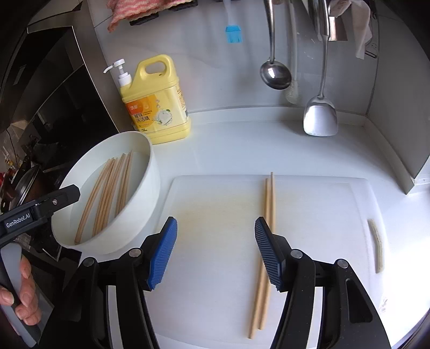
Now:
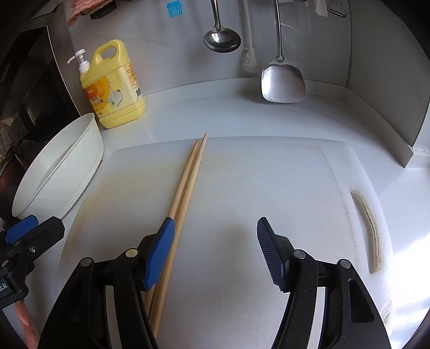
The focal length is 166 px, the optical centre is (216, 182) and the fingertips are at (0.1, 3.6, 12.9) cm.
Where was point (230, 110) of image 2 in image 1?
[277, 141]
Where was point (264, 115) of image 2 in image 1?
[305, 149]
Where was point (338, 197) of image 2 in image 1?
[360, 225]
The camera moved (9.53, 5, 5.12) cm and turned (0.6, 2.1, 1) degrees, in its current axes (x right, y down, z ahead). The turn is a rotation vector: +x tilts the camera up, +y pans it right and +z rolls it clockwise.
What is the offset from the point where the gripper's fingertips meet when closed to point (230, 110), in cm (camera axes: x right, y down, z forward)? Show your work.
Match in image 1: (277, 141)
Lens distortion: too large to triangulate
Depth by eye ≈ 29.7 cm
Right of the camera ≈ 2.8 cm
Down from the camera ≈ -14.0 cm
Offset = (right, down, depth) − fingertips = (2.8, -14.0, 29.7) − (0.1, 3.6, 12.9) = (2.7, -17.6, 16.8) cm
Between the fingers? no
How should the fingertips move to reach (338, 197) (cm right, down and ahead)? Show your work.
Match in image 1: (360, 225)
Lens distortion: too large to triangulate
Depth by eye ≈ 13.6 cm
Right of the camera ≈ 12.6 cm
Down from the camera ≈ 1.5 cm
Offset = (right, down, depth) − fingertips = (12.6, 1.5, 13.6) − (0.1, 3.6, 12.9) = (12.5, -2.1, 0.7) cm
Between the fingers? no
